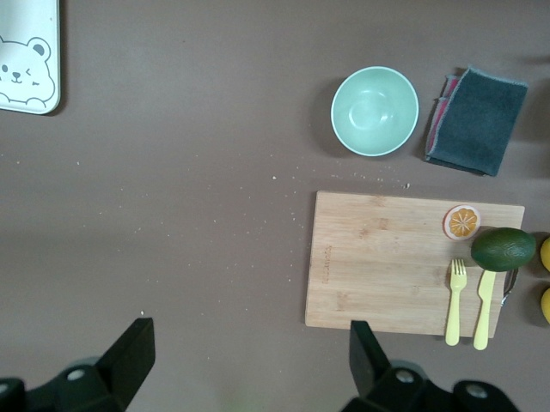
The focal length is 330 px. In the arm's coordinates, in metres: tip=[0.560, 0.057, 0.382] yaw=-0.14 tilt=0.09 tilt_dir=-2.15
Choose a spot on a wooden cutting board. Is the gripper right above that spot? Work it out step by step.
Wooden cutting board: pixel (382, 252)
Going straight down, the gripper lands at: (277, 197)
Offset right in the image ≈ 0.170 m
Offset up in the image ≈ -0.090 m
Image right, in the arm's axes = (cos(yaw), sin(yaw)) = (cos(-0.14), sin(-0.14)) = (0.990, -0.140)
Image up, in the arm's axes = (-sin(yaw), cos(yaw)) = (0.140, 0.990)
Move = offset right × image right + offset up × image up = 0.170 × (0.990, -0.140) + (-0.090) × (0.140, 0.990) = (0.156, -0.113) m
New position = tip + move = (0.560, 0.057) + (0.156, -0.113) = (0.716, -0.056) m
Distance to move = √(0.156² + (-0.113)²) = 0.193 m
Lined up (within 0.02 m)? 0.193 ≥ 0.02, so no
